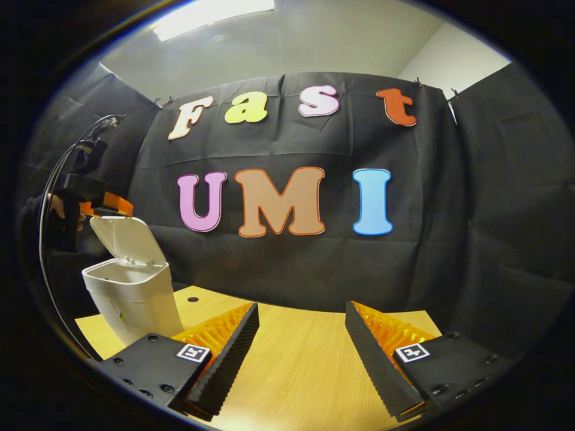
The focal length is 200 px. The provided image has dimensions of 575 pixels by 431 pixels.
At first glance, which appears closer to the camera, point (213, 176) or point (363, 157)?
point (363, 157)

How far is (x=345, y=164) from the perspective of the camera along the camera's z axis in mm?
732

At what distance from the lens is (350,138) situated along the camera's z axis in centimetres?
71.9

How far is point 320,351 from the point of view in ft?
1.377

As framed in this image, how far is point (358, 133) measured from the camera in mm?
709

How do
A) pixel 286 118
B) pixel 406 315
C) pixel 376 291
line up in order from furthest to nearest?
pixel 286 118
pixel 376 291
pixel 406 315

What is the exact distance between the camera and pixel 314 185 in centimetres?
76.1

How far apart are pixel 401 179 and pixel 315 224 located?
403 mm

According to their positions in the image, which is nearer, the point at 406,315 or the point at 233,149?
the point at 406,315

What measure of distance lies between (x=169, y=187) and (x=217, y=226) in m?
0.408

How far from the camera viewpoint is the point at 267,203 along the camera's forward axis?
804 millimetres

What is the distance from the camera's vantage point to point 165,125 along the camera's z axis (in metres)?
0.989

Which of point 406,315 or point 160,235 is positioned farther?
point 160,235

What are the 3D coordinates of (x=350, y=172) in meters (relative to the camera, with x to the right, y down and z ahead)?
(0.241, -0.194, 0.729)

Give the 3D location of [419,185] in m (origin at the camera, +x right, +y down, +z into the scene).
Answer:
(0.514, -0.148, 0.647)

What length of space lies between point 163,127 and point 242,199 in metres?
0.889

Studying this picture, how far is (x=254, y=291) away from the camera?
32.60 inches

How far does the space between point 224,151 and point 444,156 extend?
0.989 m

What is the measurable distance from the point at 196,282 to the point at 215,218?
0.408m

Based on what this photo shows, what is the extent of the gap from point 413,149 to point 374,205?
0.332 metres

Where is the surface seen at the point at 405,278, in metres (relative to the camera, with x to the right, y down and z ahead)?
(0.482, 0.279, 0.662)

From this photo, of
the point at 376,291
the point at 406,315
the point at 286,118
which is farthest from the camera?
the point at 286,118

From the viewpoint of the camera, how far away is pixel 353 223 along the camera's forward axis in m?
0.724
